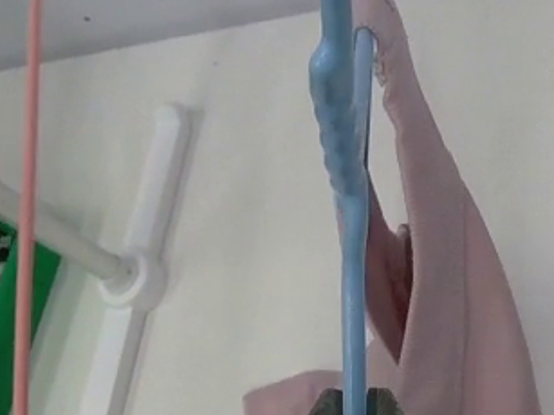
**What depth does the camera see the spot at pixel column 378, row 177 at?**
Depth: 60.6 centimetres.

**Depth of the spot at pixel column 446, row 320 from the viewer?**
21.3 centimetres.

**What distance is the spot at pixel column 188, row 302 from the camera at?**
The spot at pixel column 188, row 302 sits about 64.5 centimetres away.

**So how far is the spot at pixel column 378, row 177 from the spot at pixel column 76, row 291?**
Around 31.9 centimetres, point to point.

